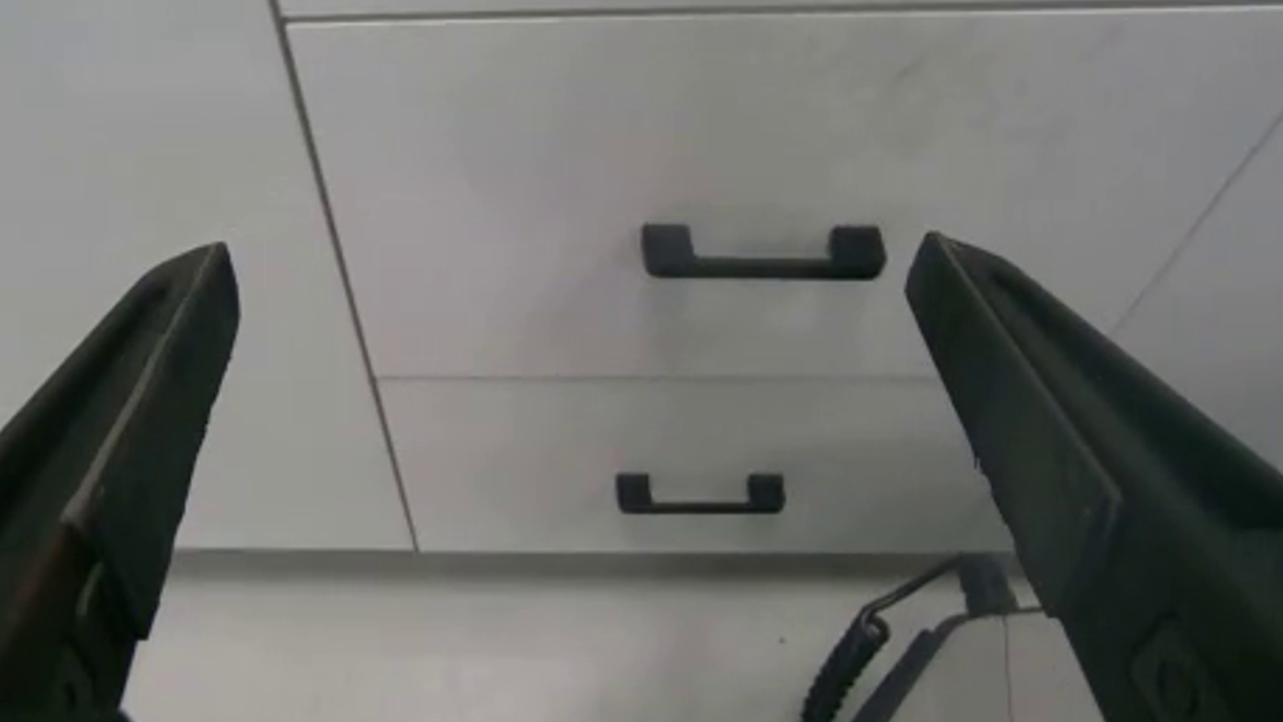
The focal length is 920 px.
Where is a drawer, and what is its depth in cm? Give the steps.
Location: (1048, 130)
Edge pixels: (332, 204), (1219, 188)
Size in the image = √((1219 − 332)² + (204 − 188)²) = 887 px
Actual size ≈ 38.0 cm
Distance = focal length × actual size ÷ size in the image = 920 × 38.0 ÷ 887 = 39.4 cm
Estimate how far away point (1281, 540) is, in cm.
7.7
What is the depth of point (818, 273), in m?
0.407
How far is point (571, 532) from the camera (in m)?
0.649
